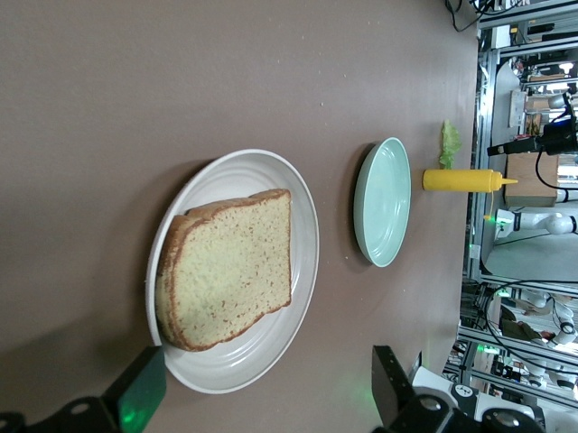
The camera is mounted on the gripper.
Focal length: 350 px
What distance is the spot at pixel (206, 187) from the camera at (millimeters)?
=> In this image, the depth of the spot at pixel (206, 187) is roughly 265 millimeters.
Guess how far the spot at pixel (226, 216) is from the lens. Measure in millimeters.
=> The camera is separated from the spot at pixel (226, 216) by 258 millimeters.
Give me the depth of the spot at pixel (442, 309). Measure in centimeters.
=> From where the picture was taken, the spot at pixel (442, 309) is about 113 centimeters away.
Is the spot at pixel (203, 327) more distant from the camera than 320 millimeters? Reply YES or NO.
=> NO
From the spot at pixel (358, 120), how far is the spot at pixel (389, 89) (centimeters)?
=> The distance of the spot at pixel (358, 120) from the spot at pixel (389, 89) is about 13 centimeters.
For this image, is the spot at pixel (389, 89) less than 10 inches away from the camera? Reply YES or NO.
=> NO
